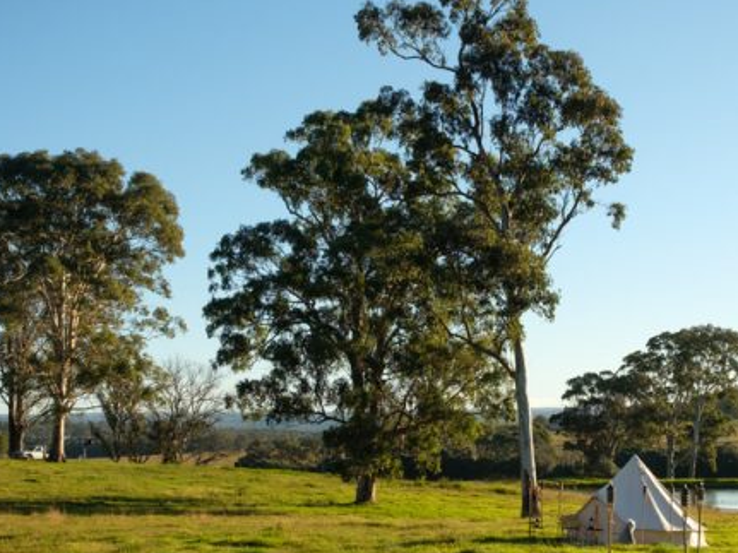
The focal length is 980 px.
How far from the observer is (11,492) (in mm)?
36783

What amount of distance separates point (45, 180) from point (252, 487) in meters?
18.7

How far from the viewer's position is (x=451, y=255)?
112 ft

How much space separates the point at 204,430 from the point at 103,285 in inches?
1054

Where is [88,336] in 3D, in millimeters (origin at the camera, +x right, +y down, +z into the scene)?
(-15073, 3246, 53323)

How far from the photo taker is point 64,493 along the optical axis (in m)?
37.5

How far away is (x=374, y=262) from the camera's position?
1446 inches

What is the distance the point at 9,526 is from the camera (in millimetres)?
26914

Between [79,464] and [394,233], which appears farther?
[79,464]

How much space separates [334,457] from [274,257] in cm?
839

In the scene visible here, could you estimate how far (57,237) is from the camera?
1993 inches

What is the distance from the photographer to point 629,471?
2853 centimetres

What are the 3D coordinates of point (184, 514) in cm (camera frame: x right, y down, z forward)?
(-622, 804, 3306)

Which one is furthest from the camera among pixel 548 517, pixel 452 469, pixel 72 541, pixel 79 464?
pixel 452 469

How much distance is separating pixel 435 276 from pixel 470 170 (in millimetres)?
5313

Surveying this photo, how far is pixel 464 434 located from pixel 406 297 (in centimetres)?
569

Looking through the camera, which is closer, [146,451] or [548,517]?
[548,517]

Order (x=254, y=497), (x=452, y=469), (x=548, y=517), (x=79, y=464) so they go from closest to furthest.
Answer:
(x=548, y=517) → (x=254, y=497) → (x=79, y=464) → (x=452, y=469)

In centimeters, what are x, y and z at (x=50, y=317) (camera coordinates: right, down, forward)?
(-1698, 222, 5308)

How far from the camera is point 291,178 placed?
39875mm

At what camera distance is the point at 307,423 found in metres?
38.7

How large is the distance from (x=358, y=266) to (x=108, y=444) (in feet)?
143
